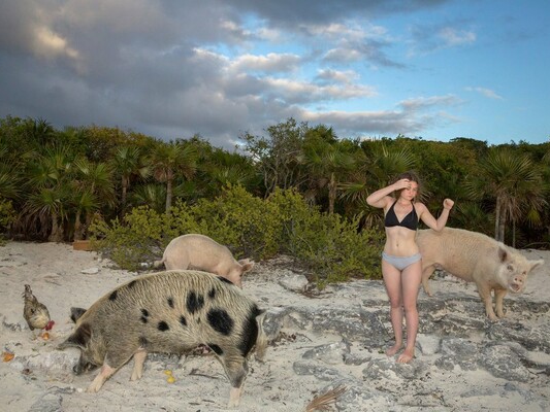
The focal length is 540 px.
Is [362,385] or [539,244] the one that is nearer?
[362,385]

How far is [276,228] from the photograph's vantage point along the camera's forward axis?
40.0 ft

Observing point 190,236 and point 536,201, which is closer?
point 190,236

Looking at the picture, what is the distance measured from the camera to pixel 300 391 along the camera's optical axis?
6.00m

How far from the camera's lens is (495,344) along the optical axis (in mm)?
7282

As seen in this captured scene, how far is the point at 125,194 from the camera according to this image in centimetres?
1927

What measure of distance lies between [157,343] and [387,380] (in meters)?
2.79

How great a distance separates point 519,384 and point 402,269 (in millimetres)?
2047

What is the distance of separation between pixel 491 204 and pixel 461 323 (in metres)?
15.1

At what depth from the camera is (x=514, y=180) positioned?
17352mm

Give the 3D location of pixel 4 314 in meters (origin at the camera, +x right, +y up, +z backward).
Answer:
(-3.95, -1.59, -7.82)

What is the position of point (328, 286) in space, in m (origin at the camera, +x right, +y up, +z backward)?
(1.03, -1.55, -10.26)

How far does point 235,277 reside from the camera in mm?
9157

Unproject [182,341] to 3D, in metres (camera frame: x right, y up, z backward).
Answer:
(-0.93, -1.36, -5.38)

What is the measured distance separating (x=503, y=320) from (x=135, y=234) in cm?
764

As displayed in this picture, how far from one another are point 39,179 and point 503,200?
14.8 m

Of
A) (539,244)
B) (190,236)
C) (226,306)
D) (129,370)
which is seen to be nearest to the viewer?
(226,306)

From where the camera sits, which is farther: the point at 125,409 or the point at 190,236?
the point at 190,236

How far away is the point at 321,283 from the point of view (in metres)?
9.84

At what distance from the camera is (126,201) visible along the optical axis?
19646mm

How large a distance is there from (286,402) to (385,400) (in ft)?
3.50

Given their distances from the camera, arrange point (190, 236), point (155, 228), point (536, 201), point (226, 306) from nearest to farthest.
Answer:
1. point (226, 306)
2. point (190, 236)
3. point (155, 228)
4. point (536, 201)

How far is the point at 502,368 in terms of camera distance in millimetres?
6720
